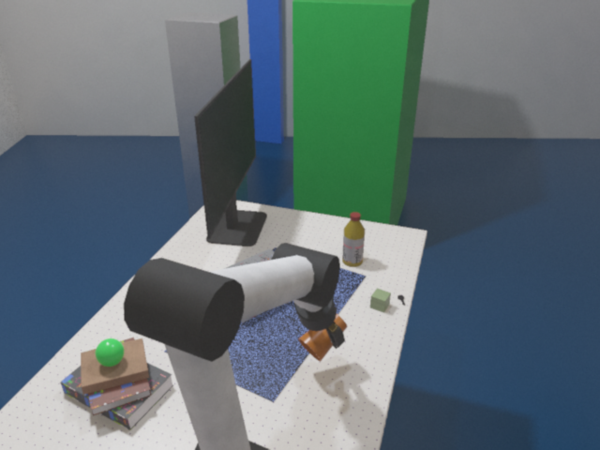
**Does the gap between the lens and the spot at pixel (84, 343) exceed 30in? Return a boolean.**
true

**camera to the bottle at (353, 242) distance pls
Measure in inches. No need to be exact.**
60

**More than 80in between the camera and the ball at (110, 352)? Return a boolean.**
false

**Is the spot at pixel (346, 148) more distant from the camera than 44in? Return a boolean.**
true

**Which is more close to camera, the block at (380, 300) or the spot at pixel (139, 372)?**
spot at pixel (139, 372)

